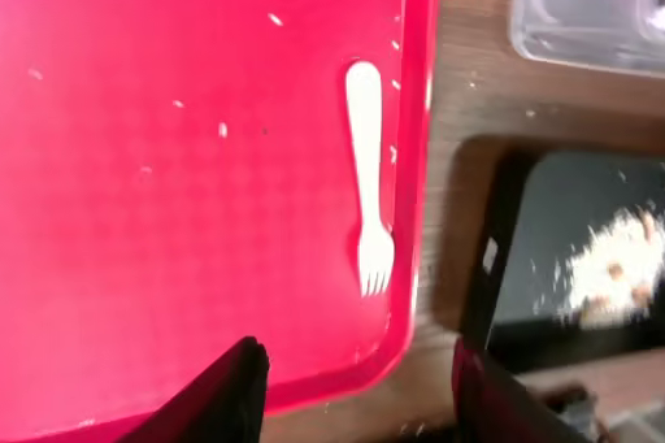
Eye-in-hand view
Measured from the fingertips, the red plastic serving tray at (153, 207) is 0.19 metres away.
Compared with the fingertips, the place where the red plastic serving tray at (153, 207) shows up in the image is higher.
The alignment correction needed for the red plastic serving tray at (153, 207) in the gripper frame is 0.12 metres to the left and 0.03 metres down.
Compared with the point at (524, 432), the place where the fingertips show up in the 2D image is higher.
